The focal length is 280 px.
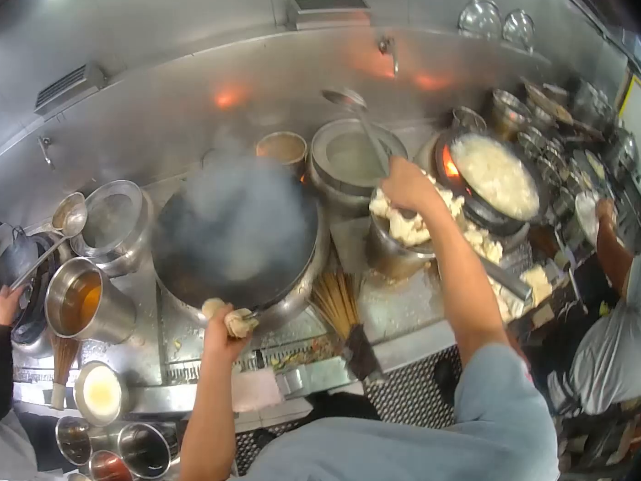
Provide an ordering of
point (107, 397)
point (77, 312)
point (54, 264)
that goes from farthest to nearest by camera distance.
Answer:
point (54, 264)
point (77, 312)
point (107, 397)

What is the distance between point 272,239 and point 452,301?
42.1cm

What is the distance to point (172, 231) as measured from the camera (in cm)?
62.3

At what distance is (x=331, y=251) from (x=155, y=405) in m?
0.69

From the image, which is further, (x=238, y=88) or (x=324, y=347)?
(x=238, y=88)

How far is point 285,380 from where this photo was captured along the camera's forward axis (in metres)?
0.59

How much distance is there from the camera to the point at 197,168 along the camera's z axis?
2.434 ft

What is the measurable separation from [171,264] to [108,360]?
40.2 centimetres

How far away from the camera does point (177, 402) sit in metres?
0.59

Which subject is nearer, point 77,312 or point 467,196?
point 77,312

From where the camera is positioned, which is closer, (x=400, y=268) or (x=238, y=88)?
(x=400, y=268)

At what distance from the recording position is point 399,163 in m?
0.41

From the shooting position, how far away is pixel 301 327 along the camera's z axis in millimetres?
762

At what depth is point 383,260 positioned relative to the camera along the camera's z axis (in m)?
0.72

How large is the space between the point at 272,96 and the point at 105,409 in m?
1.15

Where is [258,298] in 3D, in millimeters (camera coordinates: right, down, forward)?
(-132, 126, 589)

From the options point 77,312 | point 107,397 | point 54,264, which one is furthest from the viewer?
point 54,264

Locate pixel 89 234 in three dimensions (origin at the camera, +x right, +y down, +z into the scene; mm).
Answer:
(-773, -23, 714)

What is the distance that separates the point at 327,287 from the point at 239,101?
0.69 metres

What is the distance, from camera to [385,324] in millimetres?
730

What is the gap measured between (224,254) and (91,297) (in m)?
0.45

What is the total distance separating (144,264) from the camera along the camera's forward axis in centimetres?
80.1

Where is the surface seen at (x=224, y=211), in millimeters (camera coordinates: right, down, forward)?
(-229, -71, 648)
